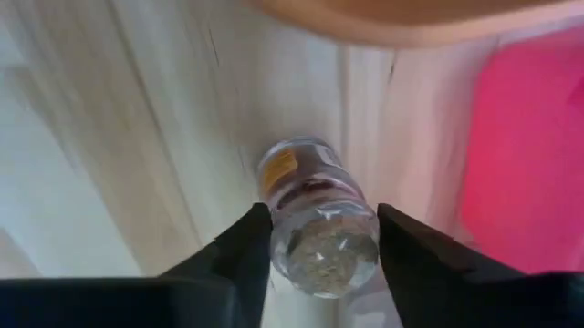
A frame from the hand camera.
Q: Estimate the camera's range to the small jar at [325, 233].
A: About 8.7 centimeters.
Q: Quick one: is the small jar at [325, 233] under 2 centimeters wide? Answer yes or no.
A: No.
